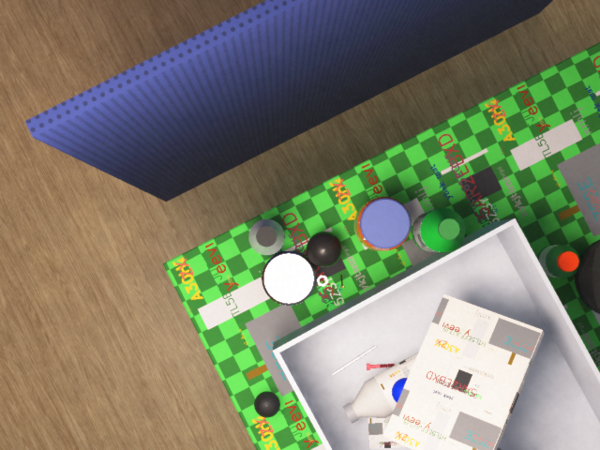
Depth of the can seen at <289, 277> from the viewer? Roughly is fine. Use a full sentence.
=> The camera's distance to the can seen at <289, 277> comes out to 1.9 m.
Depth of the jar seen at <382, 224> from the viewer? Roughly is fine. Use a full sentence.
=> The camera's distance to the jar seen at <382, 224> comes out to 1.8 m.
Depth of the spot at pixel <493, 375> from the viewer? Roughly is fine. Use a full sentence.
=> The camera's distance to the spot at pixel <493, 375> comes out to 1.7 m.
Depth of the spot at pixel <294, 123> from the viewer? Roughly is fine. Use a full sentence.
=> The camera's distance to the spot at pixel <294, 123> comes out to 2.5 m.
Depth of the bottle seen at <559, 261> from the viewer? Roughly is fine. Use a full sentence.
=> The camera's distance to the bottle seen at <559, 261> comes out to 1.8 m.
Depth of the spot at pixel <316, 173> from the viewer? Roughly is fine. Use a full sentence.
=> The camera's distance to the spot at pixel <316, 173> comes out to 2.8 m.
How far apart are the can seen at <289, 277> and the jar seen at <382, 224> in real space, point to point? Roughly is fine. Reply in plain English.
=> Straight-line distance, the can seen at <289, 277> to the jar seen at <382, 224>: 0.2 m.
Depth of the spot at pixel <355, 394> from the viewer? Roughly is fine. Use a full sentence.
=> The z-distance from the camera to the spot at pixel <355, 394> is 1.9 m.
